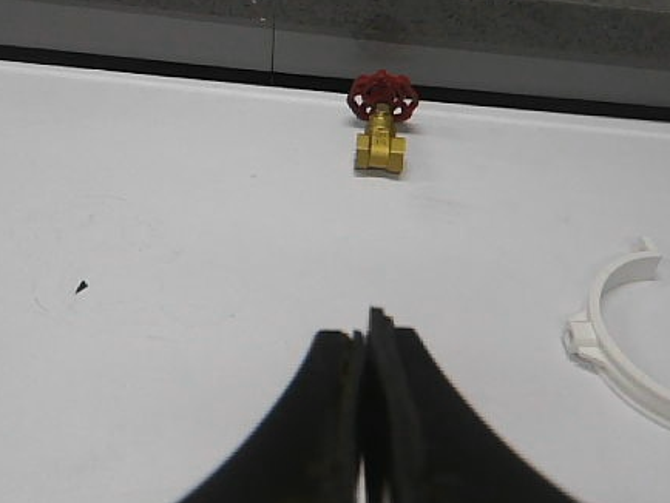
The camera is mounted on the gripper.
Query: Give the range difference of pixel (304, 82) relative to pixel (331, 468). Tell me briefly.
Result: By about 51.7 centimeters.
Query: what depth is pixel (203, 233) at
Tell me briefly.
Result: Around 46.9 centimeters.
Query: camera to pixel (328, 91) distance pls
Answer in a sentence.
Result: It's roughly 60.0 centimeters from the lens.
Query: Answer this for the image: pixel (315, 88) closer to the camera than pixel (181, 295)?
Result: no
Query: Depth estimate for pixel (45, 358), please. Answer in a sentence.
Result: I'd estimate 39.4 centimeters.
